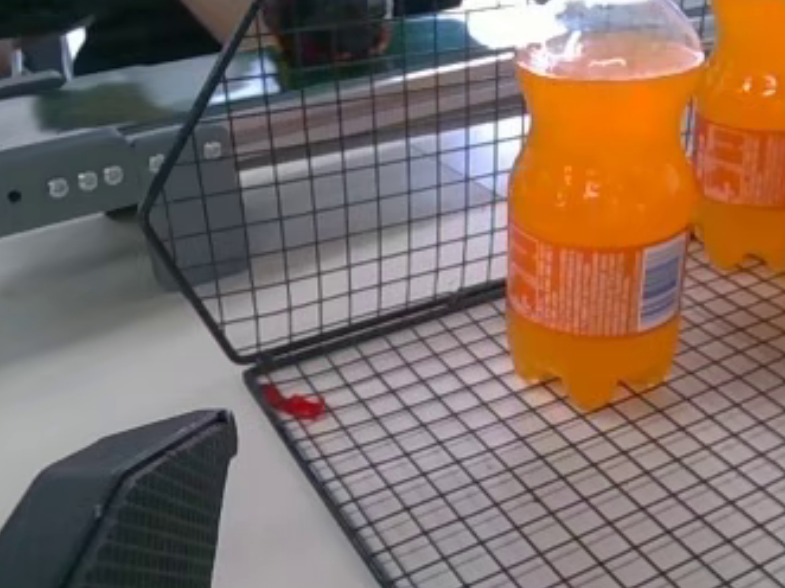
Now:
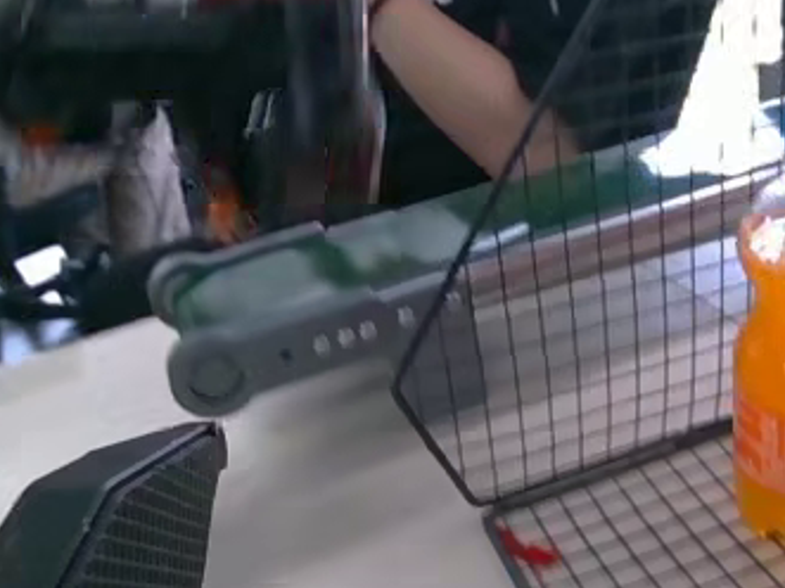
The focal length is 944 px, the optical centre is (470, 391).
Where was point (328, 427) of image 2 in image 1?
[67, 291]
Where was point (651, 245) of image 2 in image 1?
[425, 112]
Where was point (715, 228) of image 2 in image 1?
[489, 103]
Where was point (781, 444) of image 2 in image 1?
[555, 275]
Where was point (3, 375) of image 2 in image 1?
out of view
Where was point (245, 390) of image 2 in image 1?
out of view
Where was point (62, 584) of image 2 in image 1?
on the gripper
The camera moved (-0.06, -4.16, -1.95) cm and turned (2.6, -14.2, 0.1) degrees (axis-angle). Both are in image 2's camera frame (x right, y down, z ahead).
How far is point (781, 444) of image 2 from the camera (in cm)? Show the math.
Match in image 1: (555, 275)
Lens distortion: small
Without the rotation = (555, 275) rotated by (-2.6, 14.2, -0.1) degrees = (800, 313)
Shift in y = 313 - 444 = -131 px
Pixels from centre = 313 - 391 = -78 px
Depth = (focal length * move down - pixels from centre * move ahead) / shift = (944 * (-4.16) - (-78) * (-1.95)) / (-131) = (-3927.04 - 152.1) / (-131) = -4079.14 / (-131) = 31.1 cm
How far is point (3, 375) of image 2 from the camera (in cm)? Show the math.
Match in image 1: out of view, so can't triangulate
Depth by eye ~ 59.7 cm
